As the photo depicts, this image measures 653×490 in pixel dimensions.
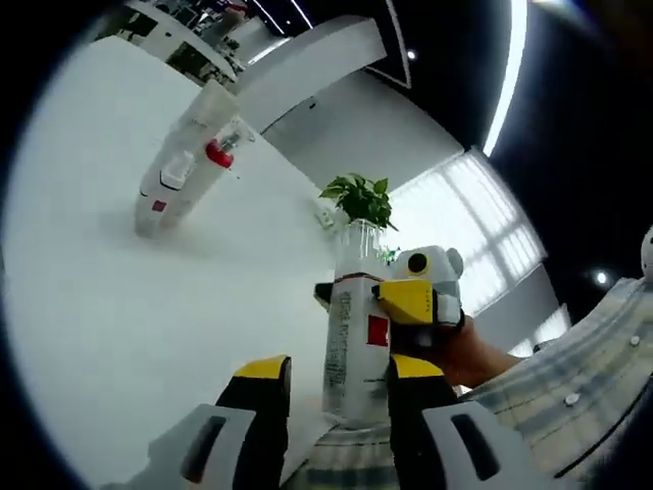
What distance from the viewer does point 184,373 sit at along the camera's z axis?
0.153 metres

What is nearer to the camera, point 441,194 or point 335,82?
point 441,194

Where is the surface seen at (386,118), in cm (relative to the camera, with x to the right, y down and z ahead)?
(69.7, -194.5, 249.5)

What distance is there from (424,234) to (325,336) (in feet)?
7.001

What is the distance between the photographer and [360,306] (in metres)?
0.100

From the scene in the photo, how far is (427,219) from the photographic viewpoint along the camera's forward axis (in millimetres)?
2285

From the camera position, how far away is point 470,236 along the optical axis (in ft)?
6.870

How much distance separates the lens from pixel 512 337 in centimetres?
178.6

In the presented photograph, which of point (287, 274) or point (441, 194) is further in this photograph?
point (441, 194)

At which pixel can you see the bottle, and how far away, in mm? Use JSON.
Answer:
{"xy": [352, 337], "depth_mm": 95}

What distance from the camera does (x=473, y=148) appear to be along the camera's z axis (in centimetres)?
211.9

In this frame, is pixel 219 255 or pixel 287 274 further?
pixel 287 274

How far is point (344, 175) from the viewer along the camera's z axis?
2.612 meters

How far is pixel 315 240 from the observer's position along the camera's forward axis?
79.1 centimetres

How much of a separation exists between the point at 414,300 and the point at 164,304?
0.239 metres

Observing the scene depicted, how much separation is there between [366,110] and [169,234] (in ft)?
10.631

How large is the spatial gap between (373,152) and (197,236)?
8.839ft

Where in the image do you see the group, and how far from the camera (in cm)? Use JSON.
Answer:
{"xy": [184, 168], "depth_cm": 16.3}

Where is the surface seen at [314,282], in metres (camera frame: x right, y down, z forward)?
(-0.058, 0.064, 0.576)
